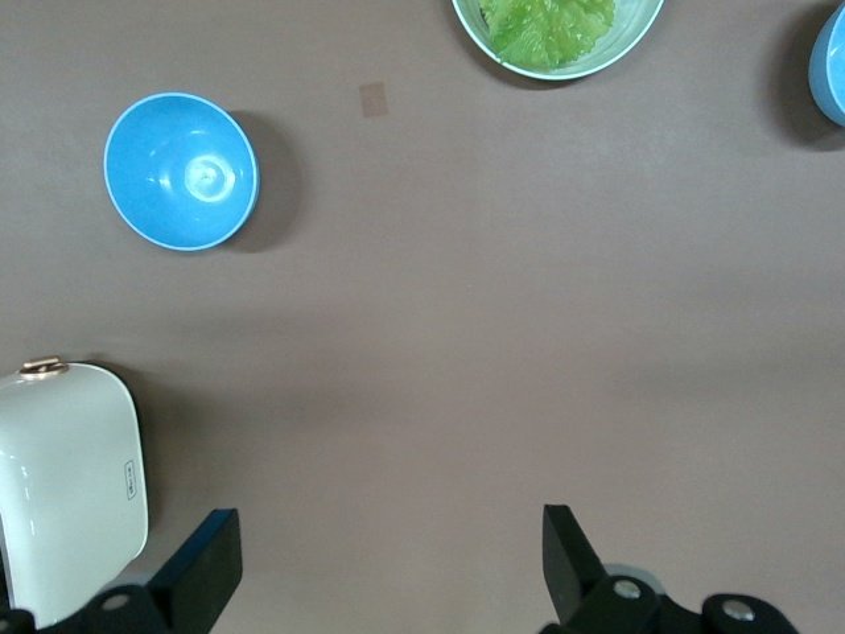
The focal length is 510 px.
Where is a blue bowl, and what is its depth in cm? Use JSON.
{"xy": [180, 165], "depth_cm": 49.1}
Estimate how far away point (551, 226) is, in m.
0.509
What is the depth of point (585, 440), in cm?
55.4
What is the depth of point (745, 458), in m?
0.558
